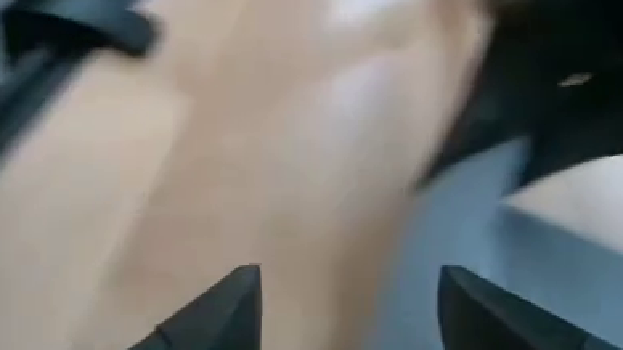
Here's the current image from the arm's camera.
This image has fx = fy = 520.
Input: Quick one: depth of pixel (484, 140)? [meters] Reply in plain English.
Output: The distance from the camera to pixel (484, 140) is 0.191 m.
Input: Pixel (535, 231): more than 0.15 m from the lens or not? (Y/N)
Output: Y
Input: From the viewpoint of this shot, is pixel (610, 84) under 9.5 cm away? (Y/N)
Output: N
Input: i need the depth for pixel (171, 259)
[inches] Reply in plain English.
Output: Along the camera's viewing axis, pixel (171, 259) is 6.1 in out.
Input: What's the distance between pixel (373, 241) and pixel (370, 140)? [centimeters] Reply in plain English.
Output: The direct distance between pixel (373, 241) and pixel (370, 140) works out to 6.2 cm.
